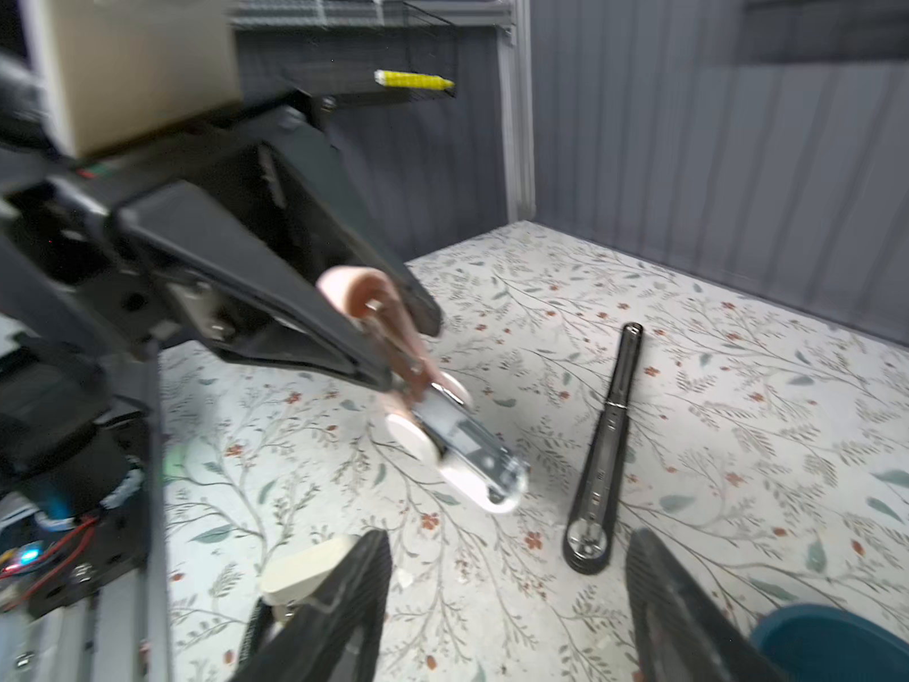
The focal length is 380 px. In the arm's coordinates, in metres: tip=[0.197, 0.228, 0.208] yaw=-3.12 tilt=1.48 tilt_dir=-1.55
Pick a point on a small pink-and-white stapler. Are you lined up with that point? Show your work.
Small pink-and-white stapler: pixel (457, 449)
Where the gripper would land if lowered vertically: below the picture
Error right in the picture ≈ -0.020 m
Error up in the picture ≈ 0.052 m
Picture right, in the arm's axes = (cos(yaw), sin(yaw)) = (cos(-3.12), sin(-3.12)) = (-1.000, -0.022)
Picture up, in the arm's axes = (-sin(yaw), cos(yaw)) = (0.022, -1.000)
Move = error right × picture right + error up × picture up = -0.020 × (-1.000, -0.022) + 0.052 × (0.022, -1.000) = (0.021, -0.052) m
New position = tip + move = (0.197, 0.228) + (0.021, -0.052) = (0.218, 0.176) m
Length of the move = √(0.021² + (-0.052)²) = 0.056 m
Lined up (within 0.02 m)? 0.056 ≥ 0.02, so no
